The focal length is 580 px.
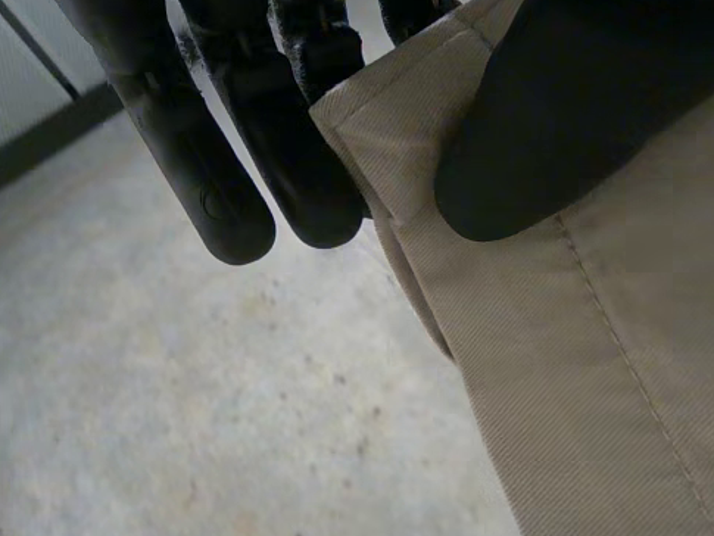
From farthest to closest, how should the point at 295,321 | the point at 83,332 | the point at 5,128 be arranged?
the point at 5,128, the point at 83,332, the point at 295,321

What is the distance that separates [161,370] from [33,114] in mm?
776

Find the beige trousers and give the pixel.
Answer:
[655,396]

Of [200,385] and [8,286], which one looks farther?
[8,286]

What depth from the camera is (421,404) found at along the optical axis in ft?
1.993

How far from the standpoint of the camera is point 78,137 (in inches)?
50.52

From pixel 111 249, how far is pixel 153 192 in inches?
5.24

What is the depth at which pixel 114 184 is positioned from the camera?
1110 millimetres

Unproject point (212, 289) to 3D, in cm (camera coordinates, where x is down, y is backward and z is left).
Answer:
(3.0, -83.4, 20.3)

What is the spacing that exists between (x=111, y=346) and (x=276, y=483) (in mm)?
359

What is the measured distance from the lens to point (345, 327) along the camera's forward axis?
0.706 meters

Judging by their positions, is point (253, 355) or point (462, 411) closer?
point (462, 411)

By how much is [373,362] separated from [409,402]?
6.9 cm

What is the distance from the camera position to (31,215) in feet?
3.756

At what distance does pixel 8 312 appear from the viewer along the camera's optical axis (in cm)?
96.7

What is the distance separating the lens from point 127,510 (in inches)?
25.76

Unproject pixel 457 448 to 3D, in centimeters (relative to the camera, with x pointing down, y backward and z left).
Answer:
(17.7, -56.5, -9.8)

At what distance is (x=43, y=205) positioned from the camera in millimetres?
1154
